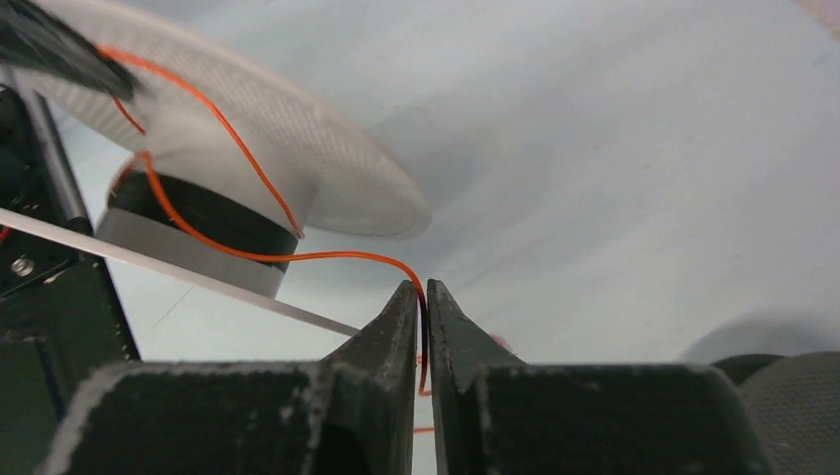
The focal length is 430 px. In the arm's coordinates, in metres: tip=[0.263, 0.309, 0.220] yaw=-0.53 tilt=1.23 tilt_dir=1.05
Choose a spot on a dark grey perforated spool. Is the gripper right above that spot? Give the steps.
Dark grey perforated spool: at (791, 391)
Spot straight below the gripper: (427, 346)
Gap right in the picture ≈ 0.231 m
Gap up in the picture ≈ -0.034 m
Picture right, in the arm's axes = (cos(yaw), sin(yaw)) = (cos(-0.53), sin(-0.53)) = (0.863, -0.506)
Picture up, in the arm's axes = (-sin(yaw), cos(yaw)) = (0.506, 0.863)
Move = gap right × picture right + gap up × picture up = 0.231 × (0.863, -0.506) + (-0.034) × (0.506, 0.863) = (0.182, -0.146) m
Target = tip + move = (0.263, 0.309) + (0.182, -0.146) = (0.445, 0.163) m
Length of the move = √(0.182² + (-0.146)²) = 0.233 m
Lined up (within 0.02 m)? 0.233 ≥ 0.02, so no
